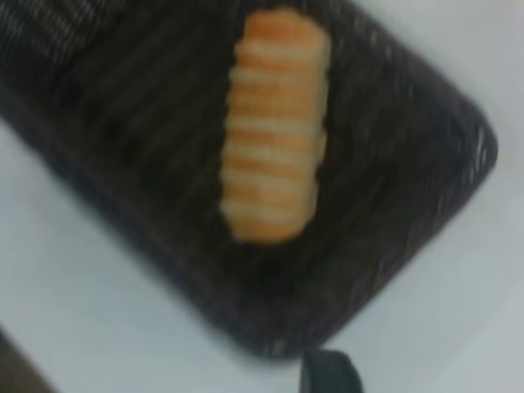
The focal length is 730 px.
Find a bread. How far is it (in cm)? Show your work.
Pixel: (274, 149)
Endpoints: (265, 243), (287, 8)
Apparent size = sqrt((287 - 265)^2 + (243 - 8)^2) = 236 px
Physical size ≈ 14.6 cm
Distance = focal length * physical size / apparent size = 730 * 14.6 / 236 = 45.2 cm
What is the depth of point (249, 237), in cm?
46.1
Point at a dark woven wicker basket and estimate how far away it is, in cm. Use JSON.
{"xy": [96, 40], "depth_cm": 53.4}
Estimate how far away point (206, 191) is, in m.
0.500
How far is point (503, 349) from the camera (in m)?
0.480
